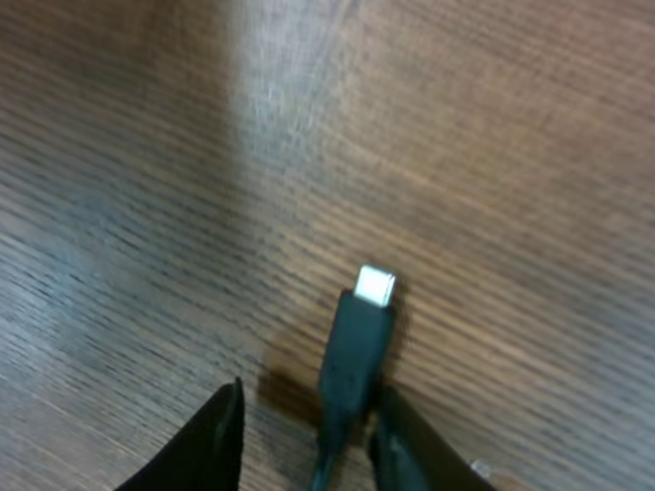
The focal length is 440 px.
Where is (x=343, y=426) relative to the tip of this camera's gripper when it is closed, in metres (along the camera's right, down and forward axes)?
(0.008, 0.005, 0.003)

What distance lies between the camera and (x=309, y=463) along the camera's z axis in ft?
0.343

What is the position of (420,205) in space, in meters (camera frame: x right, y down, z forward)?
(0.019, -0.008, 0.091)

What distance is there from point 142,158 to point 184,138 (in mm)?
12

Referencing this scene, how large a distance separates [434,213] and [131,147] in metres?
0.069

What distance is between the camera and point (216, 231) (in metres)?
0.099

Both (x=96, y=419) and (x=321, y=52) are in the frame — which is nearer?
(x=321, y=52)

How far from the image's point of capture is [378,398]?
98 millimetres

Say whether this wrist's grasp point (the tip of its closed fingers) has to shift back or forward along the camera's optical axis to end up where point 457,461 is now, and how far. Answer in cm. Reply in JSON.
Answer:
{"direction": "back", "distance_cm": 3.1}

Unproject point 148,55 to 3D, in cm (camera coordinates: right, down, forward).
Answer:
(-4.0, -4.2, 9.5)

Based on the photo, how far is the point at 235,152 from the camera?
0.096 meters

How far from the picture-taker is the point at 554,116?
0.084m

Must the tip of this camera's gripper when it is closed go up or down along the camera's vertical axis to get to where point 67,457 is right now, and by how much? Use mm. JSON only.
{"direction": "down", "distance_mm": 23}

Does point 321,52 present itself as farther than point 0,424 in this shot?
No

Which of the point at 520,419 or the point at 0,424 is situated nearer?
the point at 520,419

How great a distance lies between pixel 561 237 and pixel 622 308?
18 millimetres

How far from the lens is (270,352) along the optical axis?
0.333ft

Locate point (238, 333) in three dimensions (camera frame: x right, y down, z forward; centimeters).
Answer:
(-2.1, 2.0, 10.2)

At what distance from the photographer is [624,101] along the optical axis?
82 mm

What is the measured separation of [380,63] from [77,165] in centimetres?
7.4

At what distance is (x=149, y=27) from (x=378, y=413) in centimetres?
9.8

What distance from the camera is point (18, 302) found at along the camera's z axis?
0.112m

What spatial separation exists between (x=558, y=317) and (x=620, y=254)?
0.016 metres

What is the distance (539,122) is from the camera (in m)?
0.084

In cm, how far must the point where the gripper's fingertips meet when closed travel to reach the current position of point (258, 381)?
1.5
